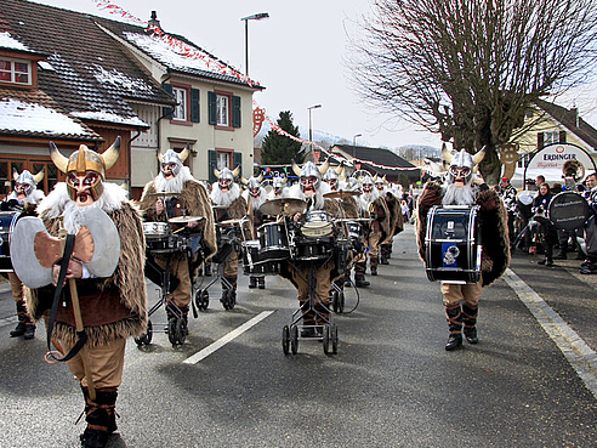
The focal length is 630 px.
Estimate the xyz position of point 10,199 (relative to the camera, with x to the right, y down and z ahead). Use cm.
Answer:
(-341, -29, 732)

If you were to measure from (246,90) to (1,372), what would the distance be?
87.4 feet

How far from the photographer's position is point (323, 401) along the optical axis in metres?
4.97

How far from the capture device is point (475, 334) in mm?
6986

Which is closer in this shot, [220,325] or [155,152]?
[220,325]

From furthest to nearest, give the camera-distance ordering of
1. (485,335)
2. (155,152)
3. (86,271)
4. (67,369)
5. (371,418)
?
(155,152), (485,335), (67,369), (371,418), (86,271)

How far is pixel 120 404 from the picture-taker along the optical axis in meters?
4.84

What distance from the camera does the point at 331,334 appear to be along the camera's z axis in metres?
6.42

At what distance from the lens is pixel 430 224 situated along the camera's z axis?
20.5ft

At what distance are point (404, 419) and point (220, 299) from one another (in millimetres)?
5485

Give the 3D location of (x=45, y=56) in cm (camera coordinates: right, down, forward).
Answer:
(-771, -510, 1897)

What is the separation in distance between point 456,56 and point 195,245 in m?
15.7

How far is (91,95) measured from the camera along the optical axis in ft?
70.6

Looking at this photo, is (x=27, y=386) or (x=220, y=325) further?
(x=220, y=325)

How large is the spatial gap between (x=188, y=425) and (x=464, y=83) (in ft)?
59.4

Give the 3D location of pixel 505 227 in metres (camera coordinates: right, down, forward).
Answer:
(2.23, 0.04, 6.88)

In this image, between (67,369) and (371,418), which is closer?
(371,418)

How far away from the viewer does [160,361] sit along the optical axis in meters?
6.12

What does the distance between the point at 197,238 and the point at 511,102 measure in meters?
16.4

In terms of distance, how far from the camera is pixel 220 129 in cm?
2953

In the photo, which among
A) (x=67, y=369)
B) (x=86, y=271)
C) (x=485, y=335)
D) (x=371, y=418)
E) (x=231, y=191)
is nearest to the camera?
(x=86, y=271)

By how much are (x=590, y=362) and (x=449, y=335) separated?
1.46 meters

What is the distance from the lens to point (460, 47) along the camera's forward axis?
20438 millimetres
